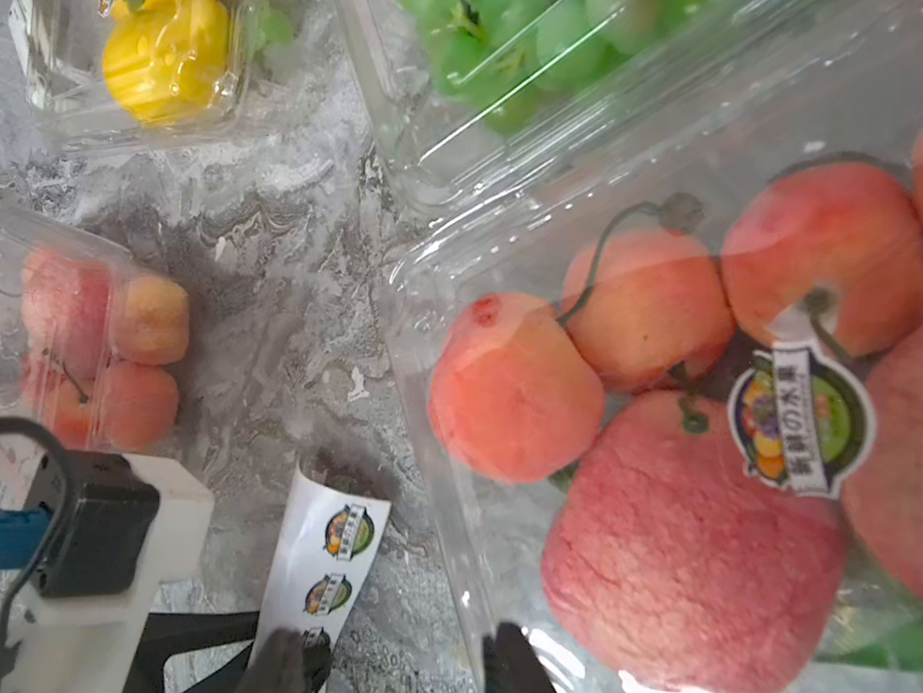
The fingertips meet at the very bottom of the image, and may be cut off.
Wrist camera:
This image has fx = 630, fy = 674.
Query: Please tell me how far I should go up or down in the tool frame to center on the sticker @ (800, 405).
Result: 2.5 cm up
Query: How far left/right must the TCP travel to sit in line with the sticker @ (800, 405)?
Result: 6.9 cm right
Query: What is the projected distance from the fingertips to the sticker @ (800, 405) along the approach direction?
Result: 2.8 cm
